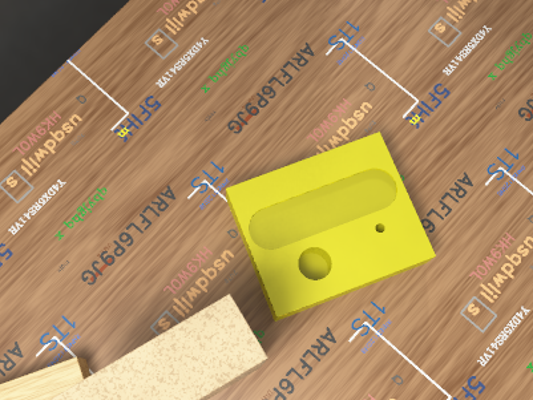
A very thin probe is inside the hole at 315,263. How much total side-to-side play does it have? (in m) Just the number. 0.04
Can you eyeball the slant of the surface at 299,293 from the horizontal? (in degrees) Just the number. 0
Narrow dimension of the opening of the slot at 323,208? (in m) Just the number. 0.05
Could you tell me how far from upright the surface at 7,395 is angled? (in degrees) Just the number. 90
